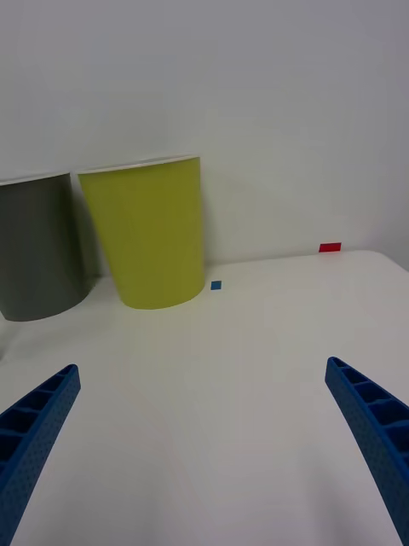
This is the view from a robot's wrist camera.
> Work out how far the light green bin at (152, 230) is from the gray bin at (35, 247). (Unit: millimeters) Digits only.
191
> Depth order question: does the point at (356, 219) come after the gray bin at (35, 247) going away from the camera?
yes
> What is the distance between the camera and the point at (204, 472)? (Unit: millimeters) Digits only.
274
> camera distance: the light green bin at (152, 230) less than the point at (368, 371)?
no
